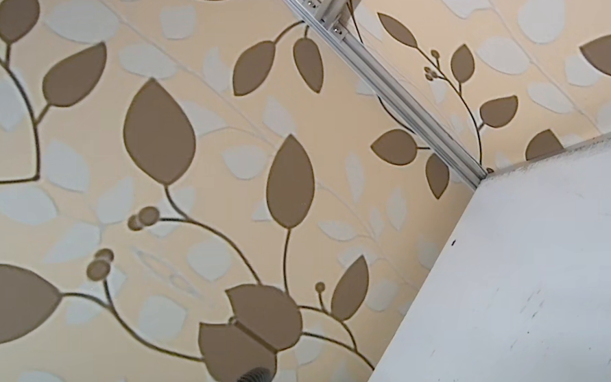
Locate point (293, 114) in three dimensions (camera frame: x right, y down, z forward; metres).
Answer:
(-0.012, -0.129, 0.861)

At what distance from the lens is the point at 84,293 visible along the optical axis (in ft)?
2.467

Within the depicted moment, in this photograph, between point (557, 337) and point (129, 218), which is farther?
point (129, 218)

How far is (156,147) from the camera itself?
80.2 centimetres

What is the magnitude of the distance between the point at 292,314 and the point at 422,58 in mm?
466

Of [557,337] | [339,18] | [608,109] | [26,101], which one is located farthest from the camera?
[339,18]

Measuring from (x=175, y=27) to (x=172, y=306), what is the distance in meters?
0.417

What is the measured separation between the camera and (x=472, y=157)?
89.1 centimetres

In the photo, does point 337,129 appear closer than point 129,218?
No

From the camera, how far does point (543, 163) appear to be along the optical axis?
67.6 cm

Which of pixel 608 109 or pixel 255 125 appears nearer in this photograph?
pixel 608 109

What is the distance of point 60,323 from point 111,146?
23.6cm

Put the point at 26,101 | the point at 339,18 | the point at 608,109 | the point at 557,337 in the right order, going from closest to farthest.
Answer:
the point at 557,337 → the point at 608,109 → the point at 26,101 → the point at 339,18

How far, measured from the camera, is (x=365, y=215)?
2.838 ft

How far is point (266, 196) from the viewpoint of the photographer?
0.828 metres

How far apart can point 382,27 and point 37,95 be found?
1.683ft

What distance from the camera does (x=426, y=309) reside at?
71.8 centimetres

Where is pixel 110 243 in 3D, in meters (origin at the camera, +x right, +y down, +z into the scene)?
(-0.261, 0.069, 0.768)

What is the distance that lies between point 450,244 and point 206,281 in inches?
15.81

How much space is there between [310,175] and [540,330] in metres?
0.491

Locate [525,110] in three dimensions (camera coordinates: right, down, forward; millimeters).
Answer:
(357, -124, 687)

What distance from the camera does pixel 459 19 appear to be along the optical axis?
2.145ft

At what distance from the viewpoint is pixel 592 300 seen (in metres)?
0.413
